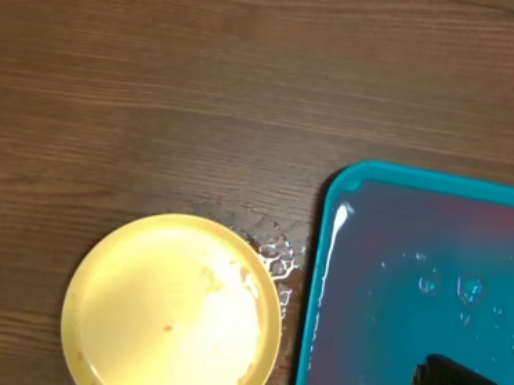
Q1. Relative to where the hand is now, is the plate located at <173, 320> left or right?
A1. Left

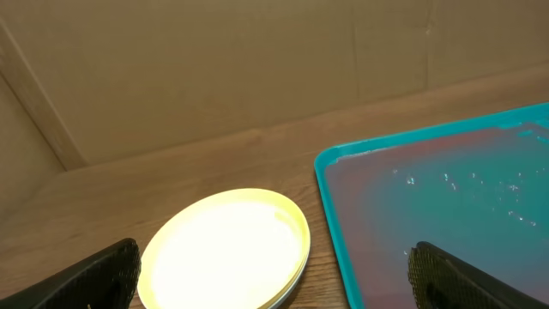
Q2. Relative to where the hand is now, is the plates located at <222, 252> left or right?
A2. Left

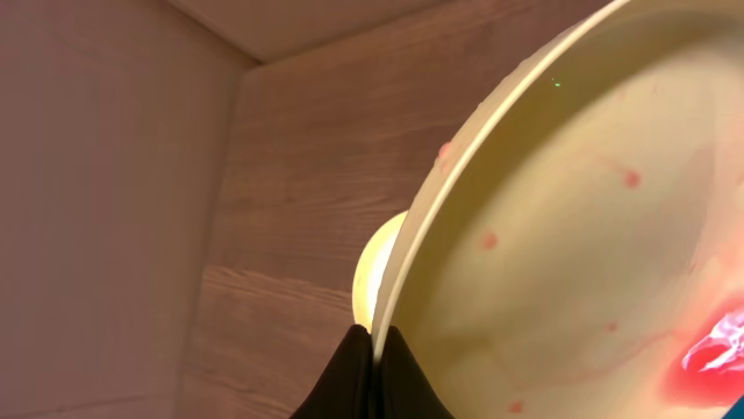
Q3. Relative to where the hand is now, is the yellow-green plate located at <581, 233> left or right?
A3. Right

